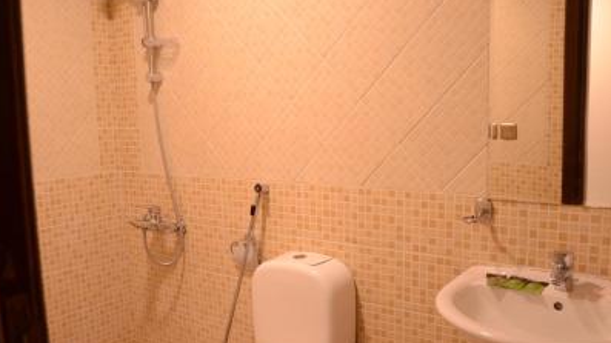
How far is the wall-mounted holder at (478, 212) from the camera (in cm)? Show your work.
Edges: (461, 218), (492, 218)
Actual size ≈ 9.1 cm
Apparent size = 492 − 461 = 31 px
Focal length ≈ 580 px
Depth = focal length × actual size / apparent size = 580 × 9.1 / 31 = 170.3 cm
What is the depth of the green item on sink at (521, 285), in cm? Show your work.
Edges: (486, 278), (545, 288)
Actual size ≈ 16.2 cm
Apparent size = √((545 − 486)² + (288 − 278)²) = 60 px
Depth = focal length × actual size / apparent size = 580 × 16.2 / 60 = 156.6 cm
